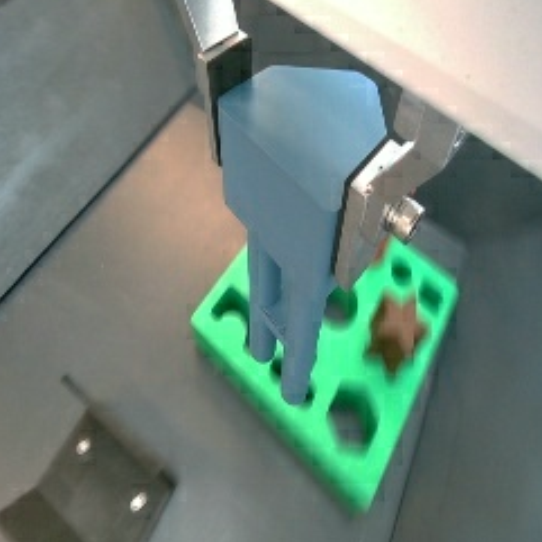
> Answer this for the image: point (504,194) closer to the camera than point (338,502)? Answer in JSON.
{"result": false}
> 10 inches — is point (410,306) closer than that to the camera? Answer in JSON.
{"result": false}
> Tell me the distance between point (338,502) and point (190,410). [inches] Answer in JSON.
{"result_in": 7}
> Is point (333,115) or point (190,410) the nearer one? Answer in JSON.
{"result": "point (333,115)"}
